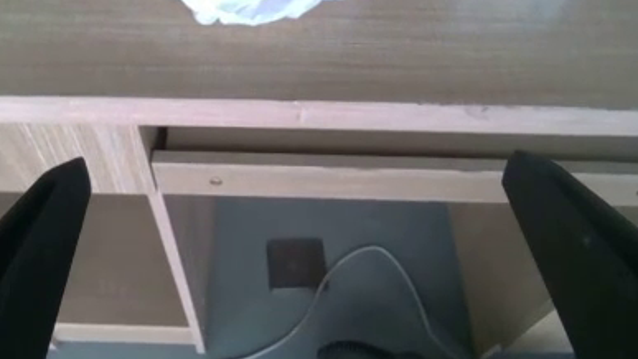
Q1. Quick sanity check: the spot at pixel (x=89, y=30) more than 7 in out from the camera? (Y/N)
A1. Y

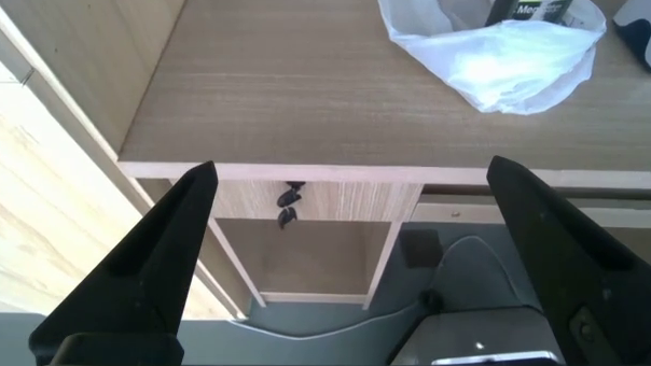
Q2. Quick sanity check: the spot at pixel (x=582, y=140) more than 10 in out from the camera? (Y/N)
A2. Y

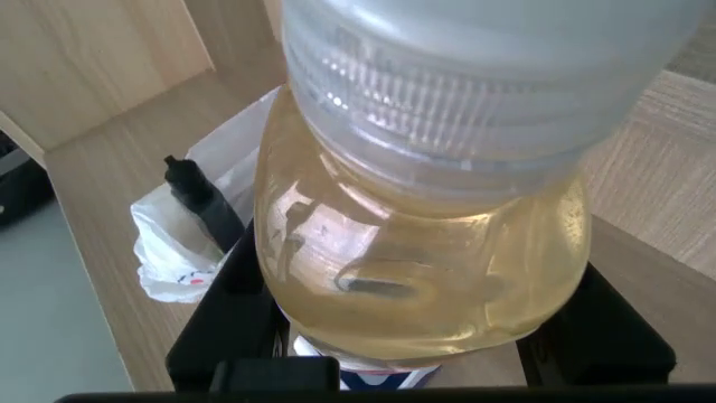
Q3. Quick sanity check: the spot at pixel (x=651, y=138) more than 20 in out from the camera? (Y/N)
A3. N

